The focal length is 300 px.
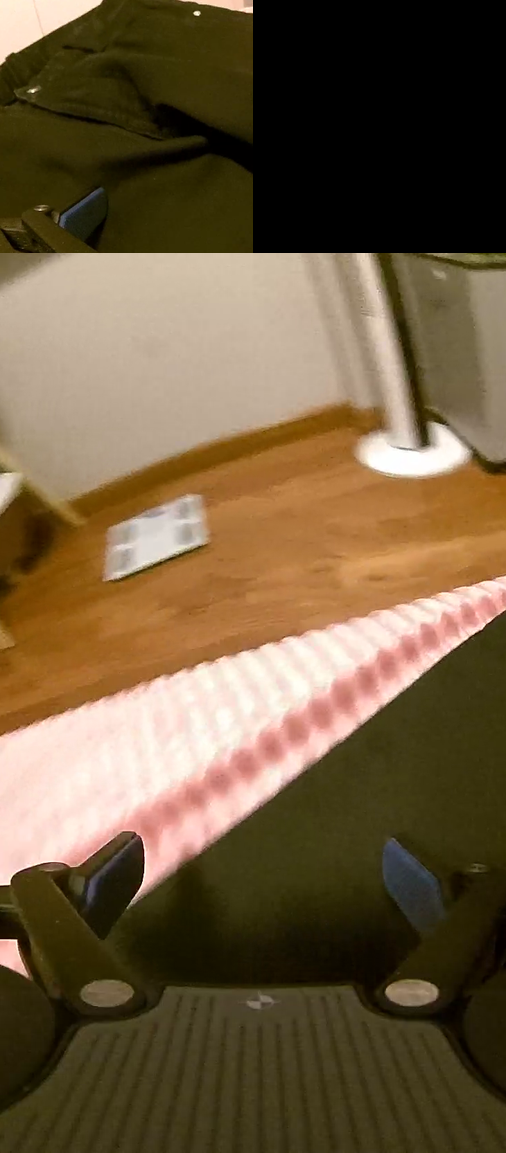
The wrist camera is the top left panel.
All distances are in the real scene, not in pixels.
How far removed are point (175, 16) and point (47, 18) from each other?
0.877m

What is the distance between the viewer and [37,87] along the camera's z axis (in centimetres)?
28.8

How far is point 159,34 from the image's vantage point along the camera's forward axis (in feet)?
0.931

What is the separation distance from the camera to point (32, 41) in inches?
43.29

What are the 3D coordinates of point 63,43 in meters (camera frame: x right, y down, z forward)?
(-0.077, -0.096, 0.342)

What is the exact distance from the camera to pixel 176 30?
0.281m

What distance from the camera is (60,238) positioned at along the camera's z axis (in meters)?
0.084

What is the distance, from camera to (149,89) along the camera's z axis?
19.3 cm

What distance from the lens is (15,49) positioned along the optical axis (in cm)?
109.8

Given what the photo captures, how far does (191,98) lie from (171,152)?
0.033 meters

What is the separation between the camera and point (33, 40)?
109.6 centimetres

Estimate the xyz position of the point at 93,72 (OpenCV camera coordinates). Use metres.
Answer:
(-0.029, -0.044, 0.244)

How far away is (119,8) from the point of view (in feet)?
1.210

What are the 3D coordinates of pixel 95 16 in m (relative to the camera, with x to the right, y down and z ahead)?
(-0.045, -0.138, 0.364)
